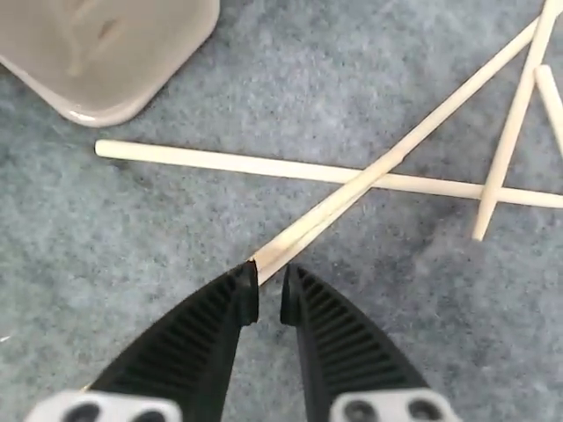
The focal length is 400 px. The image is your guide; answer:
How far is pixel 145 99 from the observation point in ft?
0.48

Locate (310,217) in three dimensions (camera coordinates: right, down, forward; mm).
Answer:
(7, 2, 151)

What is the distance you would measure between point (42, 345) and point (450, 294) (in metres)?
0.15

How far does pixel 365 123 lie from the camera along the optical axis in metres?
0.16

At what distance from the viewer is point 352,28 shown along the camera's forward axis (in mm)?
159

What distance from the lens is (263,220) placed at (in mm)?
149

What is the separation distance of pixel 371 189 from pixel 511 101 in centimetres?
7.2

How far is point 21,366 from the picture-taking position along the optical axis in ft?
0.44

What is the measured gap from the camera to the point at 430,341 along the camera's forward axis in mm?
157

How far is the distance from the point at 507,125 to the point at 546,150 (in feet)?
0.07

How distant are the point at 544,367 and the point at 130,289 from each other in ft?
0.55

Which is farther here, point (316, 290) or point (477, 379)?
point (477, 379)

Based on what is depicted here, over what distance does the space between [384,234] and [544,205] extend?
7.1 centimetres

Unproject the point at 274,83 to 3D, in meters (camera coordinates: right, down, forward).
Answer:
(-0.006, -0.049, 0.154)

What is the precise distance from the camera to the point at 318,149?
0.15 metres

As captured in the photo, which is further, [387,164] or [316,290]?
[387,164]

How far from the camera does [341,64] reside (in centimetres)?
15.8

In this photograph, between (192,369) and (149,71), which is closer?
(192,369)

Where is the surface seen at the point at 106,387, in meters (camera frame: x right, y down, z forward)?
(-0.037, 0.035, 0.080)

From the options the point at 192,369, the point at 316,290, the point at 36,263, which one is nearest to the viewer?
the point at 192,369

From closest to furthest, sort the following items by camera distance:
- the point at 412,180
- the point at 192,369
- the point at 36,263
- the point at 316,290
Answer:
1. the point at 192,369
2. the point at 316,290
3. the point at 36,263
4. the point at 412,180

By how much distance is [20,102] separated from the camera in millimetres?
138

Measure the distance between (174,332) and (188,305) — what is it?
0.036 feet
